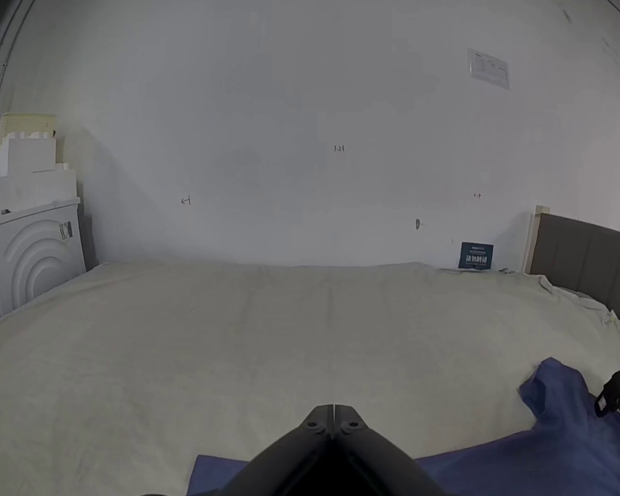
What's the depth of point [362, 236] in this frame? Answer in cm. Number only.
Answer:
106.6
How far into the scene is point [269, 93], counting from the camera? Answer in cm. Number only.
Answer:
96.8
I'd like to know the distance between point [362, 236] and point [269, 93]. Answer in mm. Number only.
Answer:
702
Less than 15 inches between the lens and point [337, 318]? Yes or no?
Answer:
no
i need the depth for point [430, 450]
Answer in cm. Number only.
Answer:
22.5
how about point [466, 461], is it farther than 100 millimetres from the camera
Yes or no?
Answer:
yes
